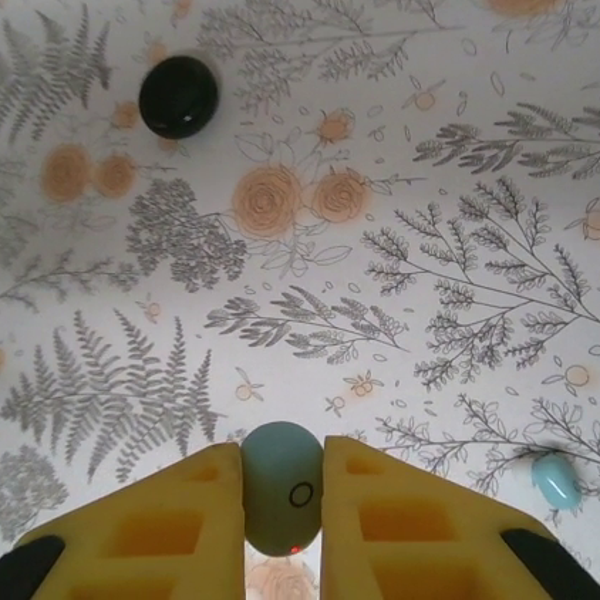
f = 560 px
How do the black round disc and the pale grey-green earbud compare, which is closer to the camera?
the pale grey-green earbud
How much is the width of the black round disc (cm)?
4.9 cm
